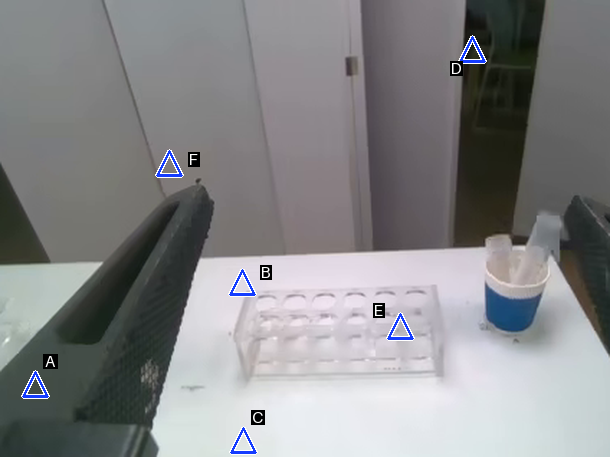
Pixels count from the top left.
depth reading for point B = 73 centimetres
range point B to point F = 100 centimetres
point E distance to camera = 53 centimetres
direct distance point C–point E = 21 centimetres
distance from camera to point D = 273 centimetres
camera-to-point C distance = 51 centimetres
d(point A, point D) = 306 centimetres
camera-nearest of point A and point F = point A
